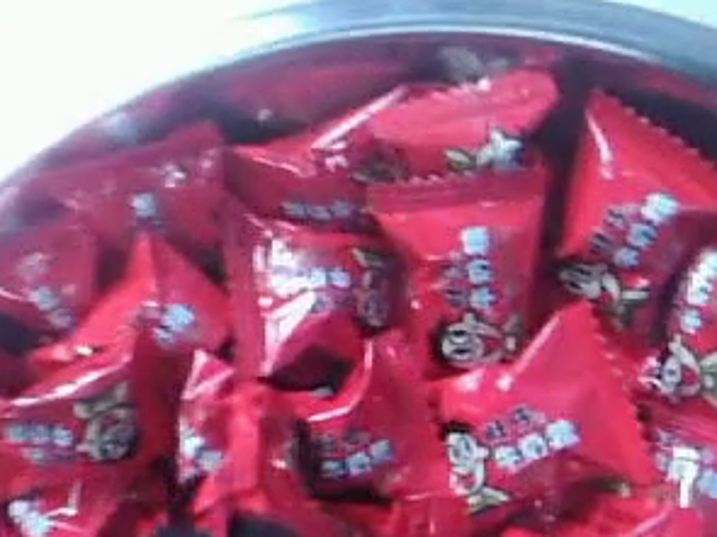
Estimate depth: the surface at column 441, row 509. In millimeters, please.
201 millimeters.

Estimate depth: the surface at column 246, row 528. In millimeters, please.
114 millimeters.

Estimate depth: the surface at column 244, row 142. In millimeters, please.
220 millimeters.

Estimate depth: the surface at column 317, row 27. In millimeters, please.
207 millimeters.

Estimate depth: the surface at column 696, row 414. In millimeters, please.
206 millimeters.

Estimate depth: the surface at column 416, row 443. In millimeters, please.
207 millimeters.

